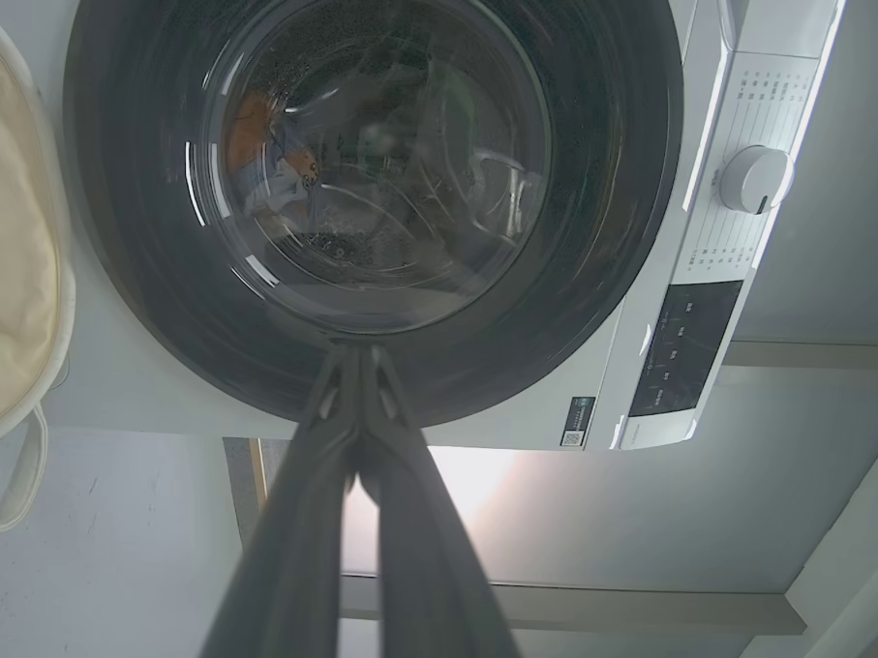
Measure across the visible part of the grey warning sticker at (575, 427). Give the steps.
Real span: about 5.6 cm
Endpoints: (571, 446), (583, 396)
Span in pixels = sqrt((583 - 571)^2 + (446 - 396)^2) = 51 px
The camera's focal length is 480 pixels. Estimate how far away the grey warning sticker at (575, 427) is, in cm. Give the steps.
Distance = focal length * real span / span in pixels = 480 * 5.6 / 51 = 52.7 cm
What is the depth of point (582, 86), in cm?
37.7
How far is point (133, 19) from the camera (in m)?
0.345
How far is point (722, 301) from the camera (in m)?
0.461
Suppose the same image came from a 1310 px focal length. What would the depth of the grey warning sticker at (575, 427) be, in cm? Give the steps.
Distance = focal length * real span / span in pixels = 1310 * 5.6 / 51 = 143.8 cm
